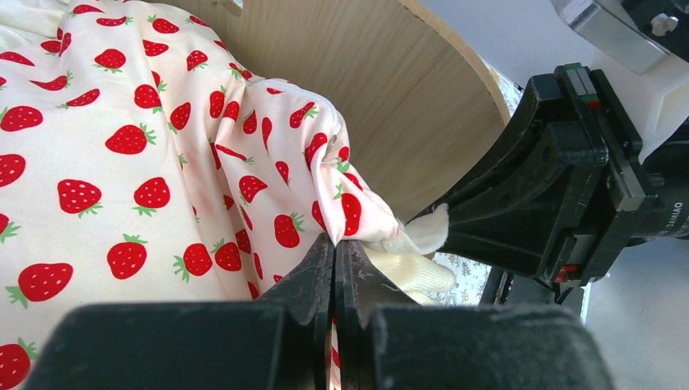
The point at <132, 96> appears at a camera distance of 19.8 centimetres.
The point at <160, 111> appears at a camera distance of 20.4 centimetres.
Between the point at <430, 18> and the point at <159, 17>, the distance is 18.4 centimetres.
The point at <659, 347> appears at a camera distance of 52.7 centimetres.
